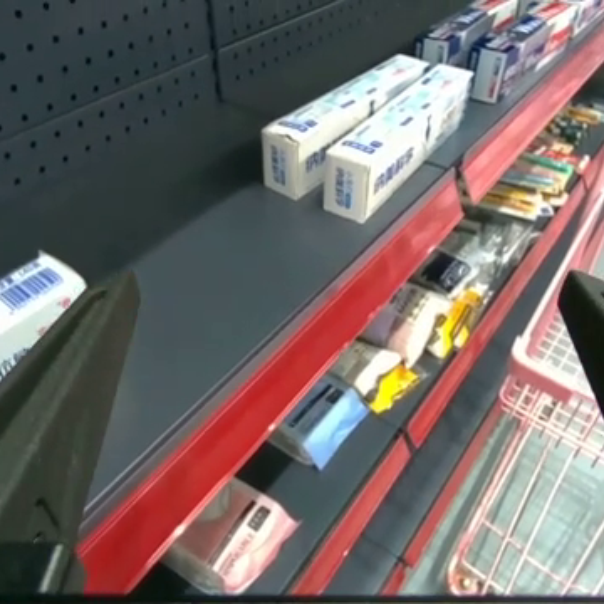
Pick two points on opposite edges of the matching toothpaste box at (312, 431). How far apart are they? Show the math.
True span ≈ 12.9 cm
Opposite edges: (292, 457), (350, 385)
Span in pixels = √((350 − 292)² + (457 − 385)²) = 92 px
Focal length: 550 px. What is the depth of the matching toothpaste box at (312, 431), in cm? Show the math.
Depth = focal length × true span ÷ span in pixels = 550 × 12.9 ÷ 92 = 77.1 cm
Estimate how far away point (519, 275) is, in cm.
102.1
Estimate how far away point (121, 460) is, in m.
0.285
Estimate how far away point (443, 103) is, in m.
0.490
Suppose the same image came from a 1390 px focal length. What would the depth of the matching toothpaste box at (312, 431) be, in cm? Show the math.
Depth = focal length × true span ÷ span in pixels = 1390 × 12.9 ÷ 92 = 194.9 cm
